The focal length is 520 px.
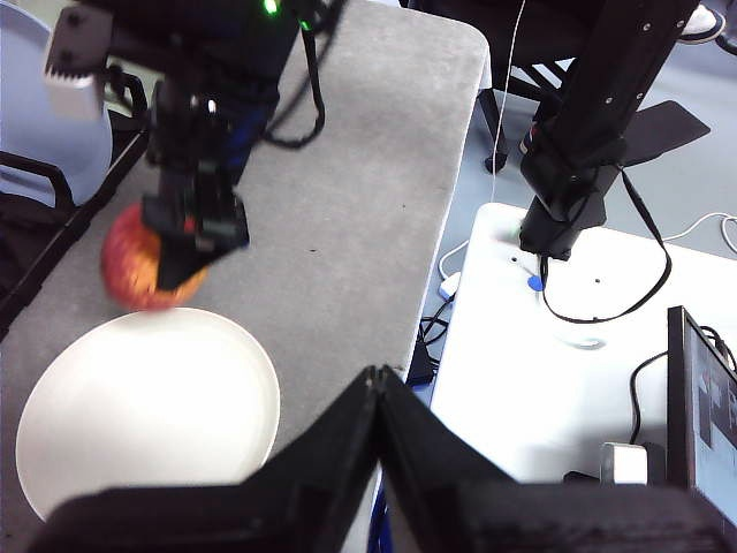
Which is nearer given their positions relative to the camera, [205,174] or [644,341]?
[205,174]

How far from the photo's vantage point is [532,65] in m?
1.497

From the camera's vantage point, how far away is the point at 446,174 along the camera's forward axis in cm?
65.2

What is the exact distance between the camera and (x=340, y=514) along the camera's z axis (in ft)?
0.260

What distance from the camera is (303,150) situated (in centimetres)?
65.3

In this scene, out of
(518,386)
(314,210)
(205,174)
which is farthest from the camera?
(314,210)

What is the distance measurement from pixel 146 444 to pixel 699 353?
449 mm

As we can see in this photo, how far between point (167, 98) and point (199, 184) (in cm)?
6.1

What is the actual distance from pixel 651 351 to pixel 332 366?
325mm

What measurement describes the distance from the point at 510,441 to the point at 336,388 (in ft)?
0.537

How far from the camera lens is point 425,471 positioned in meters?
0.081

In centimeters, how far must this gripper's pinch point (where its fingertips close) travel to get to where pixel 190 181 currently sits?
28.4

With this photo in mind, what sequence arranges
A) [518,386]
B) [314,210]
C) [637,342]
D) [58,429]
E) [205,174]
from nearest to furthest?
1. [205,174]
2. [58,429]
3. [518,386]
4. [637,342]
5. [314,210]

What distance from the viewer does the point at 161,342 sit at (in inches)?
18.85

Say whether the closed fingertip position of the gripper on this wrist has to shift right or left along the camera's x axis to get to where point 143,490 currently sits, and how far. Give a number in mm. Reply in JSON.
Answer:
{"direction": "left", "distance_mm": 25}

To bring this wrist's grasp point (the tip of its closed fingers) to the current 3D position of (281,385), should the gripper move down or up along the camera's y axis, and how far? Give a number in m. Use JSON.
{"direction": "down", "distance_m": 0.071}

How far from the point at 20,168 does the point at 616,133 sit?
0.550 meters

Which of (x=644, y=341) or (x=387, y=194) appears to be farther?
(x=387, y=194)

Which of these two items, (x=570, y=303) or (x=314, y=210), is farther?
(x=314, y=210)

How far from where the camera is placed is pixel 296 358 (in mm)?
493

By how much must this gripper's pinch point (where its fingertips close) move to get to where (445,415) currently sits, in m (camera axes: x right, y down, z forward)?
(0.063, 0.100, 0.348)

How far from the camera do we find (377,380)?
0.119 meters

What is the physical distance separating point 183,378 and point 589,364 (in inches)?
15.20

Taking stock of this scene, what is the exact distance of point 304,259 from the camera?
1.834 ft

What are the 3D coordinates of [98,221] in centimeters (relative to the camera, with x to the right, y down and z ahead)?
(-29.7, -6.0, 56.1)

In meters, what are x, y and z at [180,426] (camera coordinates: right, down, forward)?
(-0.165, 0.126, 0.442)

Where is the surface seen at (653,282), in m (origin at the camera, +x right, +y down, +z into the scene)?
(0.307, 0.006, 0.585)
